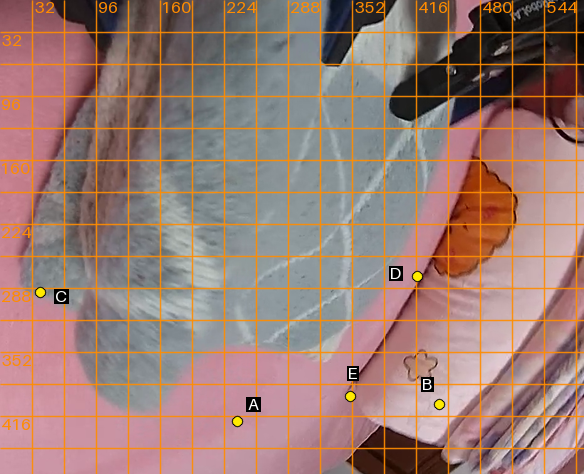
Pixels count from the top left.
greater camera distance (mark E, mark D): mark E
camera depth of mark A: 38.1 centimetres
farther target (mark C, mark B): mark B
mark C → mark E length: 82.8 centimetres
